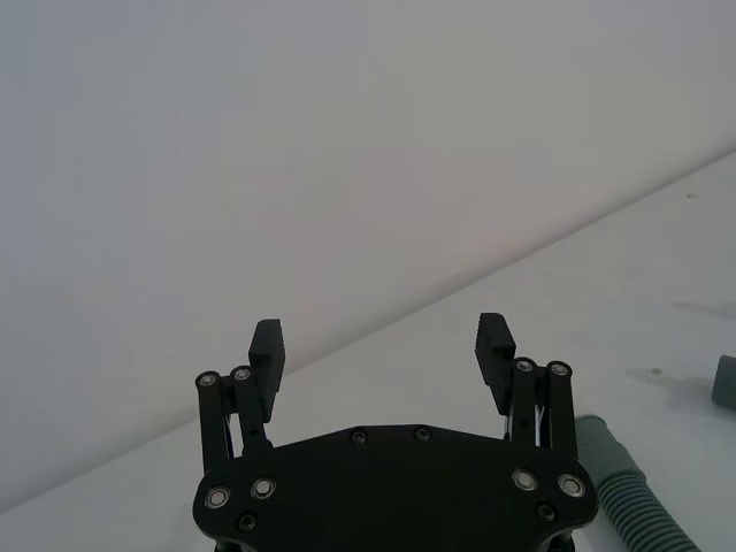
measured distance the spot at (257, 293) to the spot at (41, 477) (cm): 20
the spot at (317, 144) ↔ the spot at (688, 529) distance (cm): 30
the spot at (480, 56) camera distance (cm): 37
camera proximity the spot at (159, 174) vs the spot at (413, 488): spot at (413, 488)
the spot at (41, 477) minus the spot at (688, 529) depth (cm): 13
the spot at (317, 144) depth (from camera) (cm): 33
